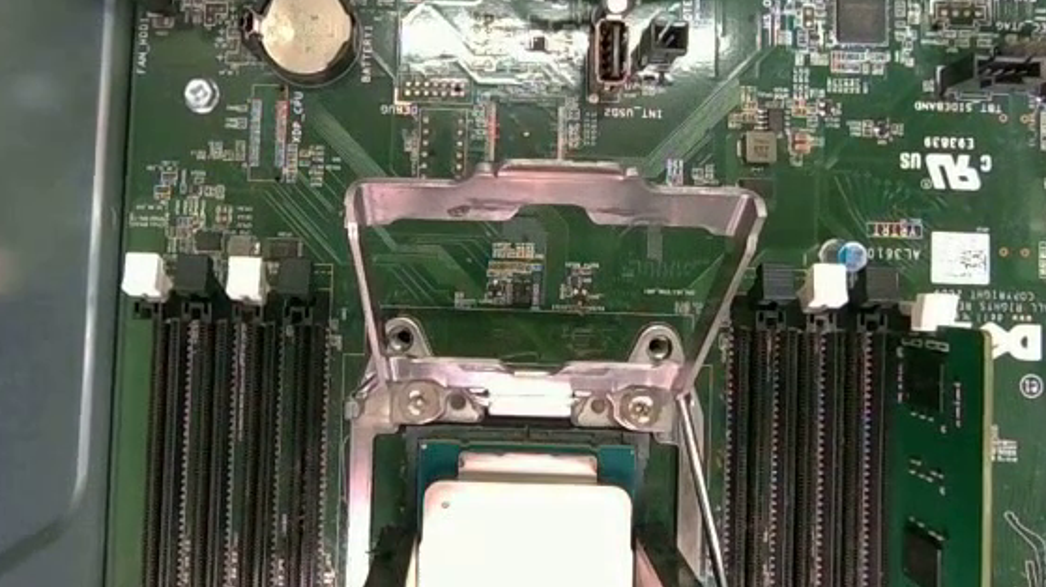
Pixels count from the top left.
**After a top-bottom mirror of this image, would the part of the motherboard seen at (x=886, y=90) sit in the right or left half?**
Right

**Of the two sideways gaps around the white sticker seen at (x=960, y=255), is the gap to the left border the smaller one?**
No

